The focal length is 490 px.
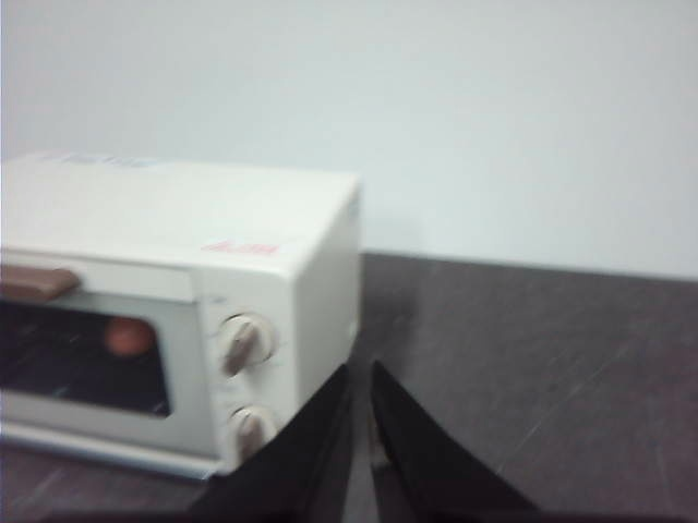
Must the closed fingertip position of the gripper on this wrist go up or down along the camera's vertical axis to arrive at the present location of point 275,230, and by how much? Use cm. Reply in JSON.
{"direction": "up", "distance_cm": 5.1}

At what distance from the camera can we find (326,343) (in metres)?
0.392

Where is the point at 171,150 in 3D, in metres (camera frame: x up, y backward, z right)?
(0.174, -0.785, -0.295)

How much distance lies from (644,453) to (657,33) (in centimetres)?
50.0

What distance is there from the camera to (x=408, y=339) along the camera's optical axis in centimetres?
58.3

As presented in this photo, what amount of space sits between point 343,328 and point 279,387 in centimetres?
13.0

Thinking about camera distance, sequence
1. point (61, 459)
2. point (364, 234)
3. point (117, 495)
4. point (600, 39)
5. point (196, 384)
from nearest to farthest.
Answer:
point (196, 384) < point (117, 495) < point (61, 459) < point (600, 39) < point (364, 234)

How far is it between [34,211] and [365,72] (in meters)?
0.461

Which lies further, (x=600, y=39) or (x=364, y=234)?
(x=364, y=234)

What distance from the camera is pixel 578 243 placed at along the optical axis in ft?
2.406

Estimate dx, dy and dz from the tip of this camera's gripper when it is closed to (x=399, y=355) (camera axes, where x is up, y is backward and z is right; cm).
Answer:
(-7.9, -43.1, 4.7)

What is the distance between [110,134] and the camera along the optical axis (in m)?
0.789

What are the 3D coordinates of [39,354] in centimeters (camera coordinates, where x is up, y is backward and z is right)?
(-9.5, -49.4, -31.7)

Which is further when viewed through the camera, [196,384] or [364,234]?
[364,234]

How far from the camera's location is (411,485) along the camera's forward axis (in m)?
0.071

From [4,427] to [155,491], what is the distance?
0.141 metres

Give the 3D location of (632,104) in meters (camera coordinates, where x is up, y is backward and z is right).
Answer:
(0.204, -0.645, 0.358)

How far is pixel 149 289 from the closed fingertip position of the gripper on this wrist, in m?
0.235

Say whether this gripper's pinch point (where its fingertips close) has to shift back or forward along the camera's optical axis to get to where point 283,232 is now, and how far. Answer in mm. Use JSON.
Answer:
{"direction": "forward", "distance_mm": 222}

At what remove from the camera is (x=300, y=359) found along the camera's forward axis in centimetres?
32.3

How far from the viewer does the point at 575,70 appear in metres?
0.641

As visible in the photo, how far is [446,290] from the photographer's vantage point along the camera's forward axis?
68.9 cm

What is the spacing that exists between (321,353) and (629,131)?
1.771 ft

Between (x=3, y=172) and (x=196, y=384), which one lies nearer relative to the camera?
(x=196, y=384)

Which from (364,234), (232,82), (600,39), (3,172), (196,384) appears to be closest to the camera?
(196,384)

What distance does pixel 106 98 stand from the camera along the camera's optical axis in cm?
76.5

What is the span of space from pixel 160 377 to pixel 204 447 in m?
0.063
